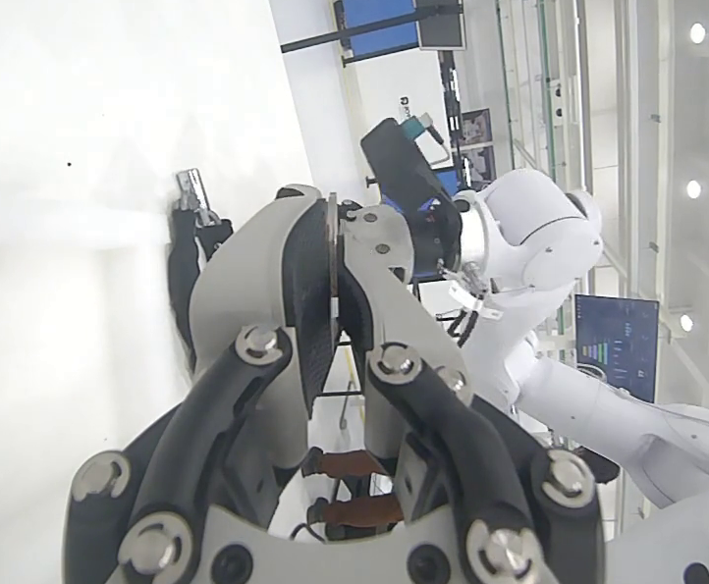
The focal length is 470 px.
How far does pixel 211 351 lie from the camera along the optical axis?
0.10 meters

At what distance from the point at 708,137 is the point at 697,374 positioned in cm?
226.0

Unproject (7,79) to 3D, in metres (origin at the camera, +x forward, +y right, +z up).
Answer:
(0.223, -0.186, 0.112)

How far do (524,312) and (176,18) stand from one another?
0.42 m

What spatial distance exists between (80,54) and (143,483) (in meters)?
0.31

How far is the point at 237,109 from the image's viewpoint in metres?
0.51

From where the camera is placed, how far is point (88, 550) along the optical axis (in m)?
0.07

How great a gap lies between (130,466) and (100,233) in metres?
0.25

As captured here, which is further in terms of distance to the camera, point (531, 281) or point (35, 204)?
point (531, 281)

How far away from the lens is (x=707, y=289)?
4584 millimetres

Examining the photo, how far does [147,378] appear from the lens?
0.31 meters

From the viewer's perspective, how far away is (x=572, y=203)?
41.1cm

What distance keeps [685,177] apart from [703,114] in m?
0.61

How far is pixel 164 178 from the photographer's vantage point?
14.38 inches

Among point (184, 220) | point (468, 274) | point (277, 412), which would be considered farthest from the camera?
point (468, 274)

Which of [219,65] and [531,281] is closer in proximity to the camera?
[531,281]

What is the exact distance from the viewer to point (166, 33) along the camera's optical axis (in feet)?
1.24

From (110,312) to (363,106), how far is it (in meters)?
4.19

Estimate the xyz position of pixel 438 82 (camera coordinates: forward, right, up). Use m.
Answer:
(3.926, 0.739, 1.810)

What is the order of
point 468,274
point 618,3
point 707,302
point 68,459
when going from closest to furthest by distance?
point 68,459
point 468,274
point 618,3
point 707,302

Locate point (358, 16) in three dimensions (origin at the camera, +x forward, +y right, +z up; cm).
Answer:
(371.2, 4.9, 232.9)

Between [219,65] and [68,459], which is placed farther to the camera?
[219,65]

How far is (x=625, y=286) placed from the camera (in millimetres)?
5181
